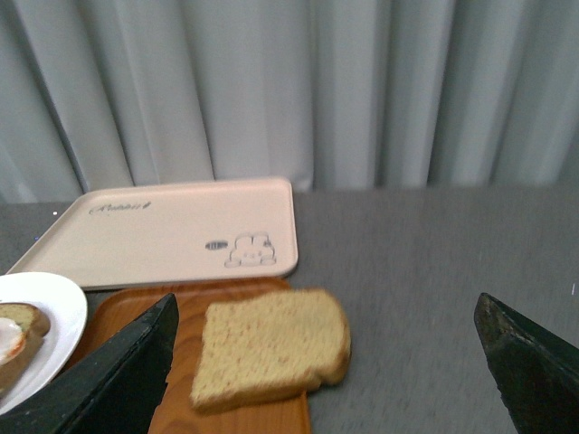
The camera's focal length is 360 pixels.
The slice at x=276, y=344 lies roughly 25 cm from the fingertips.
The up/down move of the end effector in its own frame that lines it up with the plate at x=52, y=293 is 20 cm down.
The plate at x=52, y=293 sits 41 cm from the gripper's fingertips.
